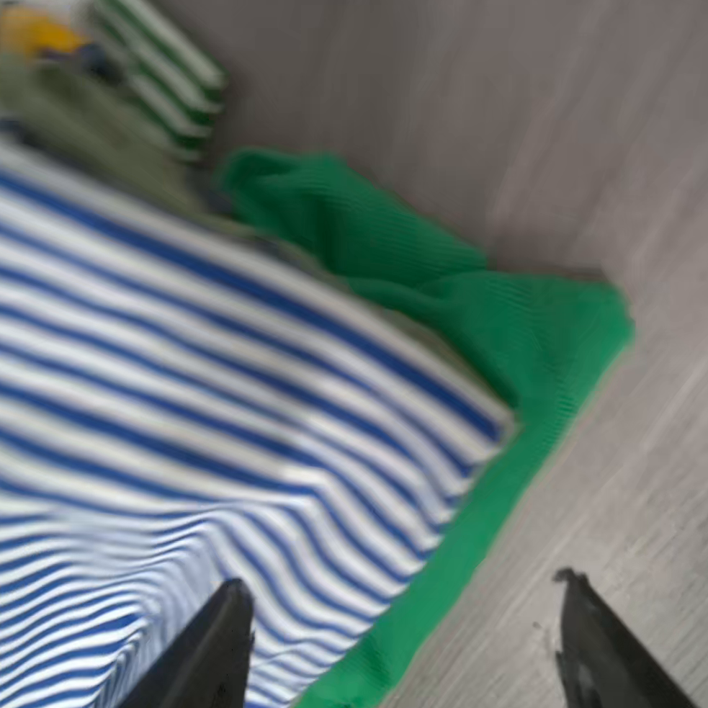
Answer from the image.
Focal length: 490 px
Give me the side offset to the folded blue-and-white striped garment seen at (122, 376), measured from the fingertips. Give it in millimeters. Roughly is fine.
73 mm to the left

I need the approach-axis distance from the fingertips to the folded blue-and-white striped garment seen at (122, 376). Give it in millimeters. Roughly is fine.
36 mm

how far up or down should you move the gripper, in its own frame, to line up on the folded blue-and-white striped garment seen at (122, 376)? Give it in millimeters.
25 mm up

